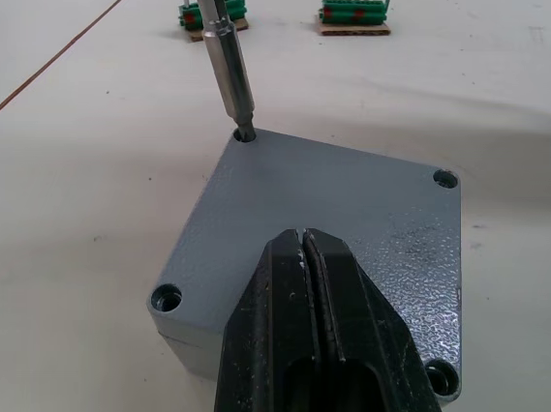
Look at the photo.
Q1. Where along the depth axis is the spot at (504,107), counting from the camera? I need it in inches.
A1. 9.2in

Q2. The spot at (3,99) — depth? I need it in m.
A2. 0.213m

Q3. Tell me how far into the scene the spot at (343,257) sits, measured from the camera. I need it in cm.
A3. 8.2cm

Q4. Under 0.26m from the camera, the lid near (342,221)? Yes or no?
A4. yes

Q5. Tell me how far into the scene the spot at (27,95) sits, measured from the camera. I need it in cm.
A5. 21.6cm

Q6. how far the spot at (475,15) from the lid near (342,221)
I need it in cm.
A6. 28.0cm

